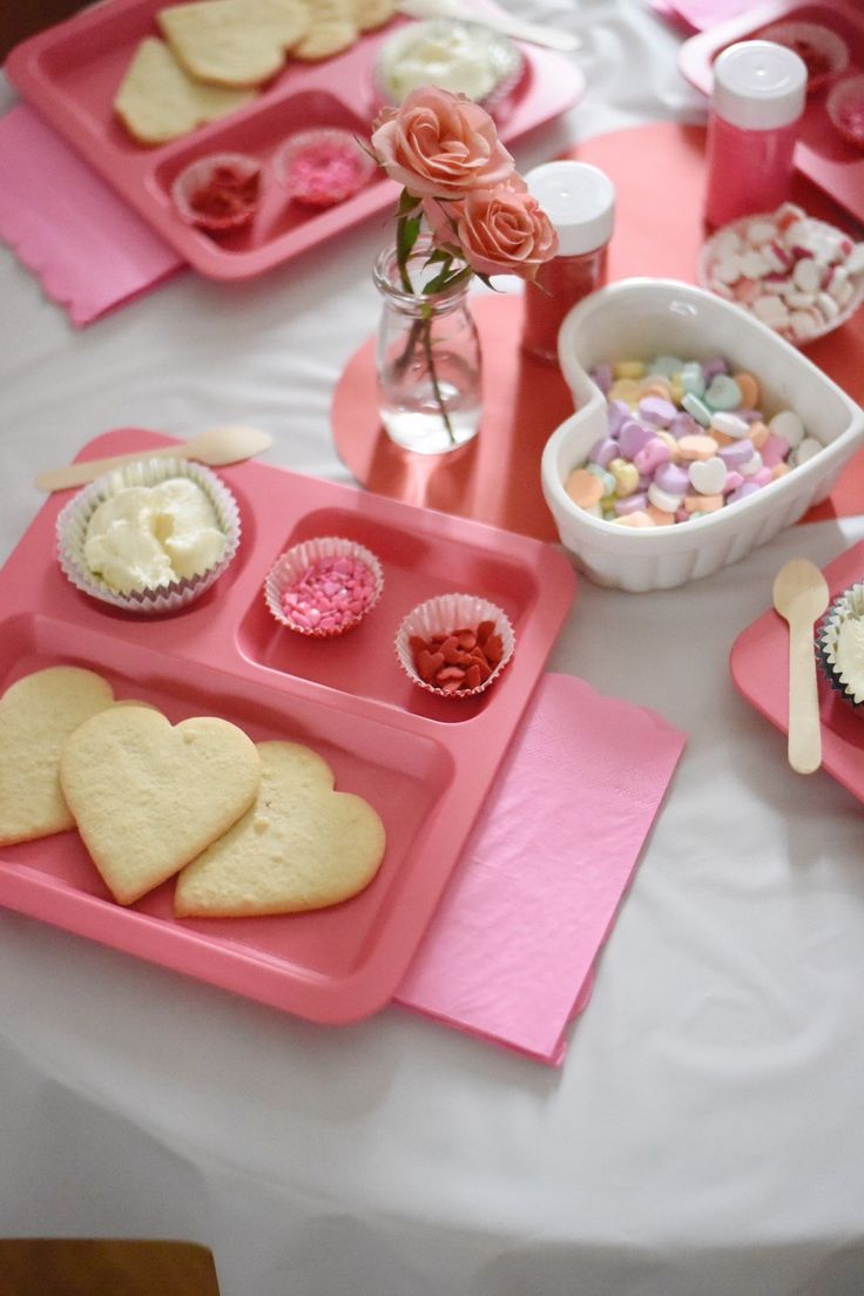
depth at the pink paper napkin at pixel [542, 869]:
31 inches
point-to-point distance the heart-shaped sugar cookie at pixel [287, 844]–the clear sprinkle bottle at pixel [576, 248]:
11 inches
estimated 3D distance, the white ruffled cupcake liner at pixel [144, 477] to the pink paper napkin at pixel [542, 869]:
10 inches
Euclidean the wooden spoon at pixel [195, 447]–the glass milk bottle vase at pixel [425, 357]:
4 inches
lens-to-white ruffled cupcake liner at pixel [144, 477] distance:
34 inches
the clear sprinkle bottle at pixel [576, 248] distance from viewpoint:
34 inches
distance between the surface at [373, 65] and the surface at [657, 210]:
6 inches
